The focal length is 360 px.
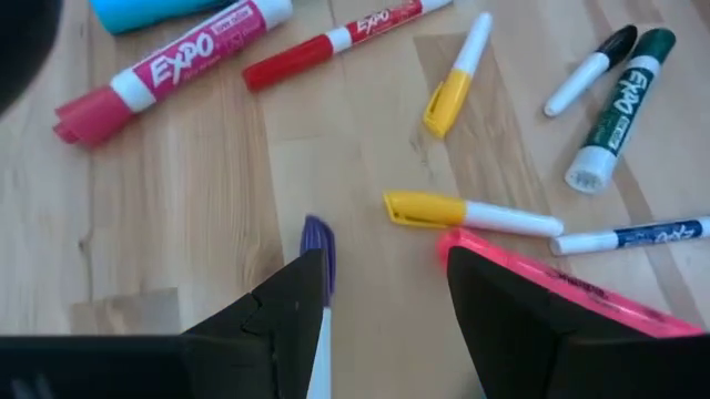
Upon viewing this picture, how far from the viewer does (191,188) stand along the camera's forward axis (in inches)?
6.20

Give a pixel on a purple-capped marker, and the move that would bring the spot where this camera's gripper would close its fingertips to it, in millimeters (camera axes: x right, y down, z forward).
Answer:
(318, 239), offset (-26, -4, 39)

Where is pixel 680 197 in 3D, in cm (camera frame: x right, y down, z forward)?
(17.7, -0.3, 19.4)

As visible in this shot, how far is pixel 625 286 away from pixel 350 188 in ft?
0.466

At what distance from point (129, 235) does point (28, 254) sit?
0.037 metres

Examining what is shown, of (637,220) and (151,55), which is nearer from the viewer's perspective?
(151,55)

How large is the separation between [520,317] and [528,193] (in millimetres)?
128

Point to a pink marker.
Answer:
[577,294]

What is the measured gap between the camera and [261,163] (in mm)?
166

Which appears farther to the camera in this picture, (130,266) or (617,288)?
(617,288)

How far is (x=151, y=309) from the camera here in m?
0.141

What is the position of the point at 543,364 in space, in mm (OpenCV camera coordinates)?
(33, 28, 62)

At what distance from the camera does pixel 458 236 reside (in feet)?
0.505

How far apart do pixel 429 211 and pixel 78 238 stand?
147 millimetres

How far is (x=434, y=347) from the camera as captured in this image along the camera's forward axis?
15.2 cm

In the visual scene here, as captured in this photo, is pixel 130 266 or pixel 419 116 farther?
pixel 419 116

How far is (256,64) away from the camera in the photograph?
173 millimetres

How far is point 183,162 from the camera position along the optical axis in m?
0.161

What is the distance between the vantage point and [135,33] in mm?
177
